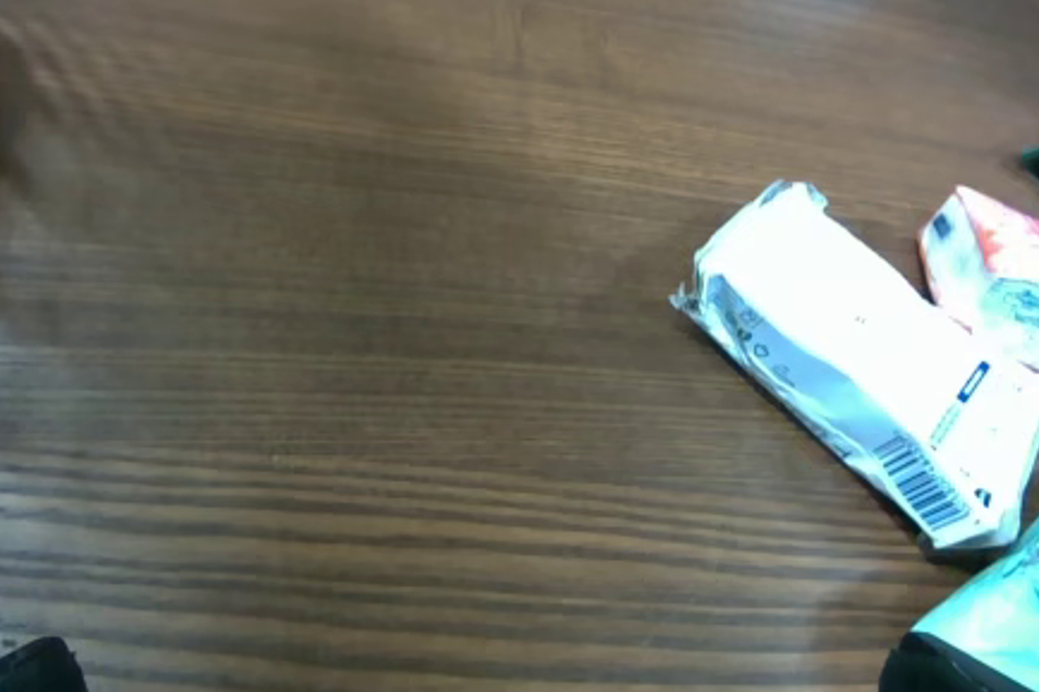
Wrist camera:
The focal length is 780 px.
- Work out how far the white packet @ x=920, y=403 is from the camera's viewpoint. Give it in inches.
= 9.3
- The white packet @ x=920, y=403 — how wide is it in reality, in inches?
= 2.3
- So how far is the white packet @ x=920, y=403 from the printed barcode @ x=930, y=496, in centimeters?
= 2.8
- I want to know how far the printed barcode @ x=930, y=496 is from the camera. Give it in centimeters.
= 23.1
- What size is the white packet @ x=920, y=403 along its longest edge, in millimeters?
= 118
